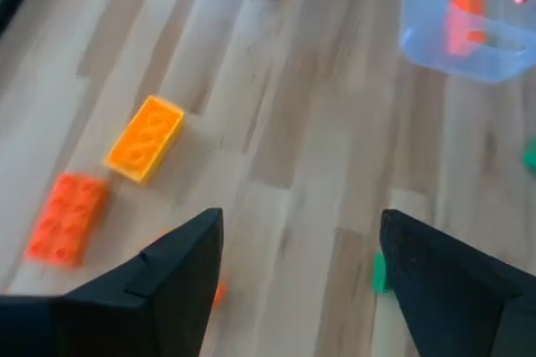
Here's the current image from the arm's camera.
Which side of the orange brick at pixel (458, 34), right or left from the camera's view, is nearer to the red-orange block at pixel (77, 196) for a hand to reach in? left
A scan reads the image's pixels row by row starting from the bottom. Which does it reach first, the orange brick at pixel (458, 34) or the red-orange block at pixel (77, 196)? the red-orange block
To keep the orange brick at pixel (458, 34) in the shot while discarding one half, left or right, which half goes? left
